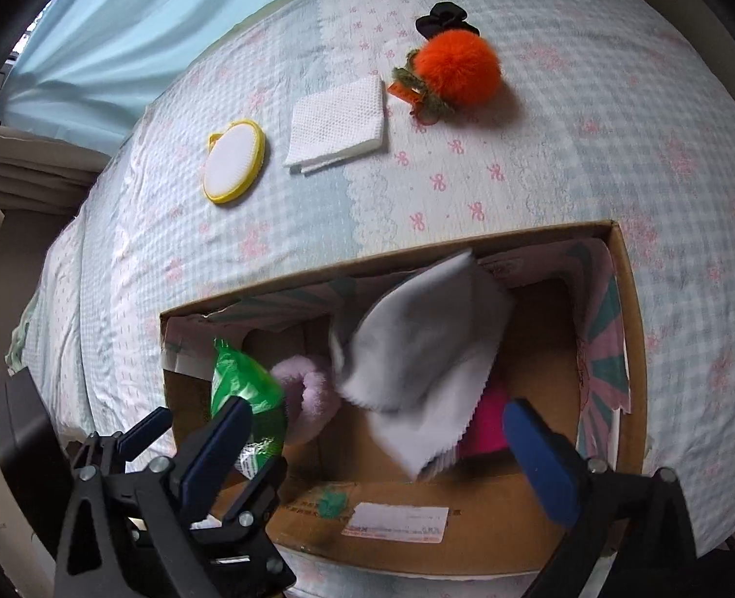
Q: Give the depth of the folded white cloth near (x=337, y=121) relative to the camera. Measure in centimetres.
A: It's about 26.1 centimetres away.
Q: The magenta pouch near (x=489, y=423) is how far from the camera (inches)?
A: The magenta pouch near (x=489, y=423) sits about 5.9 inches away.
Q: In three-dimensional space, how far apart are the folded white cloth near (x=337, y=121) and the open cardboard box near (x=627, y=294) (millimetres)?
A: Somewhere around 281 millimetres.
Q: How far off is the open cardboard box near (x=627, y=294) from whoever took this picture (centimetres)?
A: Somewhere near 8.8 centimetres.
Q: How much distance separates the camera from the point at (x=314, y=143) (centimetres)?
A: 26.9 centimetres or so.
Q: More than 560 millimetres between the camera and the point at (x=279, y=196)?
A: no
